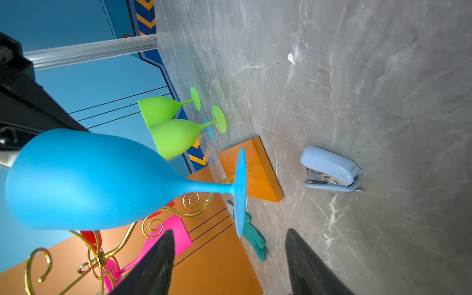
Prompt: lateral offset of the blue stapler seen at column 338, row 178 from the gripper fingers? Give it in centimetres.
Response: right 11.7 centimeters

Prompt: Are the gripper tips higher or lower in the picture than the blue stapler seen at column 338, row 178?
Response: lower

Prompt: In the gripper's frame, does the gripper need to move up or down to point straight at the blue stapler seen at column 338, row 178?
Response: down

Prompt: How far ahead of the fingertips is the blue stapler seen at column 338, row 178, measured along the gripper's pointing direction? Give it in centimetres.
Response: 7.9 centimeters

